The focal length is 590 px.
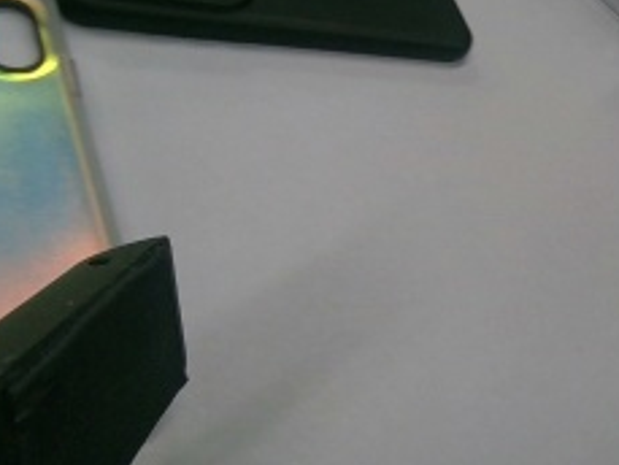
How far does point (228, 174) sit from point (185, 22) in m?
0.06

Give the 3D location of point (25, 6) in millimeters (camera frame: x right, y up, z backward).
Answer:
(-87, 70, -201)

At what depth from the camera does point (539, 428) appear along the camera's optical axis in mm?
171

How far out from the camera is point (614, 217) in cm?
23.5

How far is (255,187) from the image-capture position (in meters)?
0.19

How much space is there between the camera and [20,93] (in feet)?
0.61

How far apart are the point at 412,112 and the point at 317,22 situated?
0.05m

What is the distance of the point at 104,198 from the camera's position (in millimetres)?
174

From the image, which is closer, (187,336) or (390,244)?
(187,336)

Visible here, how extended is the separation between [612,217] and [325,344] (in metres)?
0.15

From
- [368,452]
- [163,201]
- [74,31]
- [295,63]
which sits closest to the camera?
[368,452]

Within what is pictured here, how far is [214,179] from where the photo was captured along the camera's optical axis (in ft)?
0.62

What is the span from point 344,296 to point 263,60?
96mm

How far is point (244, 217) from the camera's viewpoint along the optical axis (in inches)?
7.23

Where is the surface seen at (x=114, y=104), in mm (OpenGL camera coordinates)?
(-58, 39, -193)

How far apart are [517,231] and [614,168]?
79 mm

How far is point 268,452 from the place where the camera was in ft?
0.49

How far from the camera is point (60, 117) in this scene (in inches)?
7.27

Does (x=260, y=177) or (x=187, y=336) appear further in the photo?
(x=260, y=177)

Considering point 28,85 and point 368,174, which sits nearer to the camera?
point 28,85

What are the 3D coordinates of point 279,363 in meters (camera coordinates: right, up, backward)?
(-0.007, -0.036, -0.162)

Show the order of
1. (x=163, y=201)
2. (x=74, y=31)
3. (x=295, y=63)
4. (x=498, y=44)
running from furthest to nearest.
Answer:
(x=498, y=44), (x=295, y=63), (x=74, y=31), (x=163, y=201)

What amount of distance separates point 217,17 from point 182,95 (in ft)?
0.11
